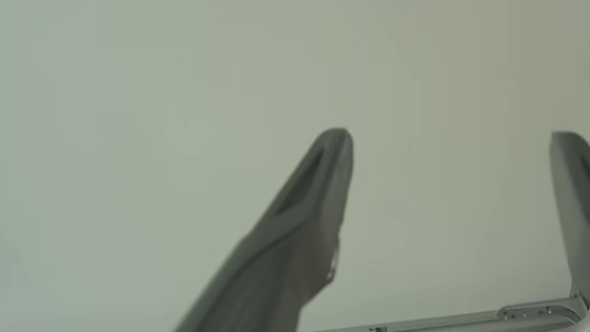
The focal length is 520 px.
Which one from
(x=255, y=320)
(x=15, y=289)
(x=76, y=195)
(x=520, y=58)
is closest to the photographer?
(x=255, y=320)

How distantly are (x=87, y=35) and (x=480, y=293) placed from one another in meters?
0.817

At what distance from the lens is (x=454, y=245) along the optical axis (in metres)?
0.949

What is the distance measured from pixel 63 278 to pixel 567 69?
93.5 centimetres

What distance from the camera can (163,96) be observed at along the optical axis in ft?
2.730

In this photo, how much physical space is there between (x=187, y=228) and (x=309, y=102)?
12.57 inches

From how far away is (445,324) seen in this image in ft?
3.412

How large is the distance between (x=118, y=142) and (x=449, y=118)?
51.4 cm

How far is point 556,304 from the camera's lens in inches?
39.66

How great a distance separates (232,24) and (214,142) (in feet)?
0.652

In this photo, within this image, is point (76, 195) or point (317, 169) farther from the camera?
point (76, 195)

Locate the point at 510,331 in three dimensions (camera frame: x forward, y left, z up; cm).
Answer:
(96.8, -41.0, -32.5)

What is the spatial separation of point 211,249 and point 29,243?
11.50 inches

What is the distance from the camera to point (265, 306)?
80 mm

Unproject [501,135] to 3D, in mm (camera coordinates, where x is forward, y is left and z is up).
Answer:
(811, -338, 47)

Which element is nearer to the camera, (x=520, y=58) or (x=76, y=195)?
(x=520, y=58)

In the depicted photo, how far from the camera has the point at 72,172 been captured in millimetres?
916

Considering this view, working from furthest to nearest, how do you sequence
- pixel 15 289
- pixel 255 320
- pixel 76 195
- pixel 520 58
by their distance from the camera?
pixel 15 289 → pixel 76 195 → pixel 520 58 → pixel 255 320

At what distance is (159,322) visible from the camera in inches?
43.03

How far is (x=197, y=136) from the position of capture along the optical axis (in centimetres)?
86.5

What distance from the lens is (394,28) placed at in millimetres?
733

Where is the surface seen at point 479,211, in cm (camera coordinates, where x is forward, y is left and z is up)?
(90.3, -32.8, -8.8)

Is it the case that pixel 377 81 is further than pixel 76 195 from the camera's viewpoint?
No
